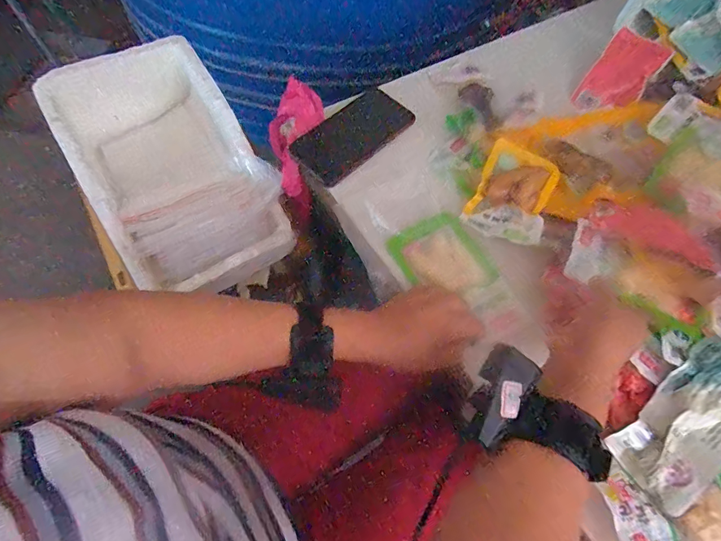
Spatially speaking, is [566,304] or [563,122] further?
[563,122]

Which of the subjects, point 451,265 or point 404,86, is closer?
point 451,265

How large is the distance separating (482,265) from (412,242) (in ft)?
0.25

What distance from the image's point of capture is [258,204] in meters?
0.53

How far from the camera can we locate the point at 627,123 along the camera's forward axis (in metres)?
0.54

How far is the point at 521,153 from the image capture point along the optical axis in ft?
1.56

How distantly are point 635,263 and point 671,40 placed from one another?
365 millimetres

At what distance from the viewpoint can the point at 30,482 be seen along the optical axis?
0.581 ft

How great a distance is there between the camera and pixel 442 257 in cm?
43.4

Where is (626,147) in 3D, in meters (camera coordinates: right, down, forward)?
(0.322, -0.151, 0.510)

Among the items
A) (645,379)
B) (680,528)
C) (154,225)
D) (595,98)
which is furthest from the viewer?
(595,98)

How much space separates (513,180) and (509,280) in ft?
0.39

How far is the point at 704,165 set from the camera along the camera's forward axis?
477 millimetres

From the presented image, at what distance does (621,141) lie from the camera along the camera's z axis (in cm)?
51.5

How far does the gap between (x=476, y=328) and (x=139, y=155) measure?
1.840ft

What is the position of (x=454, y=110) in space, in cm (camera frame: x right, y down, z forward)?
(12.0, -21.0, 52.9)

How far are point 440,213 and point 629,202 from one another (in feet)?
0.68

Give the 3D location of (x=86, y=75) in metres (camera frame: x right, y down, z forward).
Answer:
(-0.373, -0.265, 0.521)

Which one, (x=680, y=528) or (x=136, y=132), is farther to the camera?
(x=136, y=132)

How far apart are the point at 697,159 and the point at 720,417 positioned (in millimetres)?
282

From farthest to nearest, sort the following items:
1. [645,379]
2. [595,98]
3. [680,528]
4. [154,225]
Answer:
[595,98], [154,225], [645,379], [680,528]

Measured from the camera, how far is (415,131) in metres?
0.52

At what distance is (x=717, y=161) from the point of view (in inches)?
18.80
